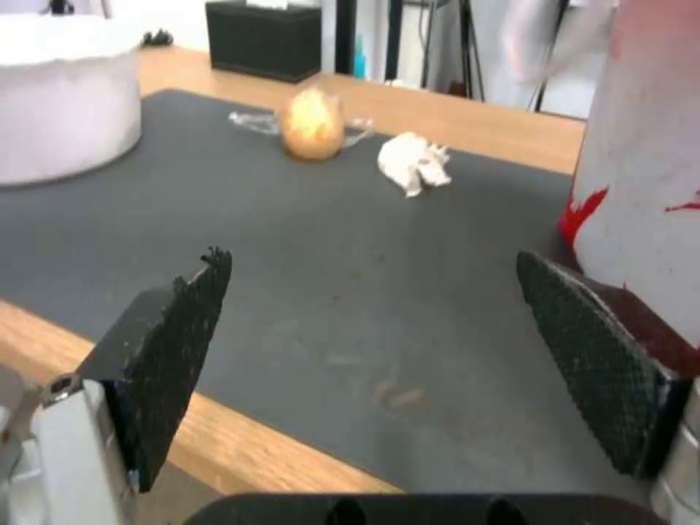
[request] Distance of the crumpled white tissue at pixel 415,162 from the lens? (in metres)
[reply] about 0.41 meters
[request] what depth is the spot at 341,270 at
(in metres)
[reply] about 0.30 meters
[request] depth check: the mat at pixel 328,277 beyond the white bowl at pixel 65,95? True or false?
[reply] false
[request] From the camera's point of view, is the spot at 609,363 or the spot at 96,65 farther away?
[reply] the spot at 96,65
